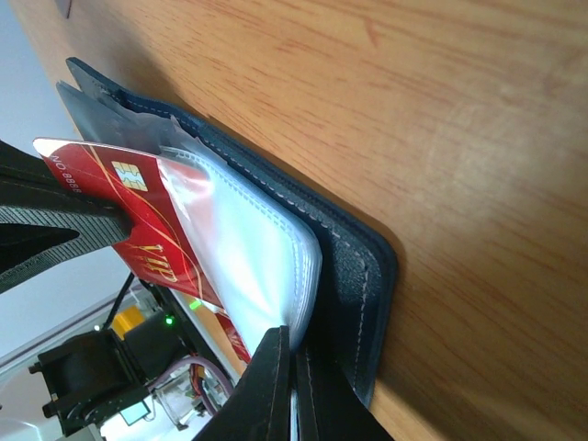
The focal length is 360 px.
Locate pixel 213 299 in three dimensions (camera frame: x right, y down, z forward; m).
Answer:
(-0.031, 0.033, 0.143)

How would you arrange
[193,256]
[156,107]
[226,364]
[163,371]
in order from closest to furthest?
[156,107] < [193,256] < [226,364] < [163,371]

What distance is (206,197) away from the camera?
0.319 feet

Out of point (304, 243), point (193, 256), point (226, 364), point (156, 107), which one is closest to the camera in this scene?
point (304, 243)

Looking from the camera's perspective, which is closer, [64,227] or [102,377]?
[64,227]

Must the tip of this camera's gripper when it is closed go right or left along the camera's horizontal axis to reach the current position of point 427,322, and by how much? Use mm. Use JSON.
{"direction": "right", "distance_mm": 21}

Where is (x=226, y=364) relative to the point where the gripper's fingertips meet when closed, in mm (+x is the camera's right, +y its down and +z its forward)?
(-62, 105, 247)

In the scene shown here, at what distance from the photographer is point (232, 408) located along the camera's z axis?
57mm

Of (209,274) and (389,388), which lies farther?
(209,274)

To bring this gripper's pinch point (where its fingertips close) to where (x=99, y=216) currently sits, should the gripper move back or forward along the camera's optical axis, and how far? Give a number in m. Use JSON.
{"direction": "forward", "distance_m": 0.020}

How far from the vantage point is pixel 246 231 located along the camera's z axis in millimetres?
87

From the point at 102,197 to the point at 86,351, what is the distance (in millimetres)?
325

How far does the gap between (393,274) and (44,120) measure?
583mm

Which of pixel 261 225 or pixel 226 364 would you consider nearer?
pixel 261 225

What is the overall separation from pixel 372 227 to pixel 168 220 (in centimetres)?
8.2

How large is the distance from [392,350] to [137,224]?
0.313 feet

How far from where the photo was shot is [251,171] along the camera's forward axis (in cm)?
7.7

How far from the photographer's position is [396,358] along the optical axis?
71mm

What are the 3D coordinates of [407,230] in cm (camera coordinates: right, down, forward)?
(1.6, 0.2, 5.0)

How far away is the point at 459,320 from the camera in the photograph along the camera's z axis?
1.99 inches

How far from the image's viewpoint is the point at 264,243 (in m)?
0.08

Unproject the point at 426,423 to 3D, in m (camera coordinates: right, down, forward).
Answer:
(0.028, 0.042, 0.074)

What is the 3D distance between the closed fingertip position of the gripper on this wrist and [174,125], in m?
0.07

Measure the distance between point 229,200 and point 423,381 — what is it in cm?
5.6

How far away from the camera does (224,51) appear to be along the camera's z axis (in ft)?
0.22

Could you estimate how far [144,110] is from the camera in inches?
4.50

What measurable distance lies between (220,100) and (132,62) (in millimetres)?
58
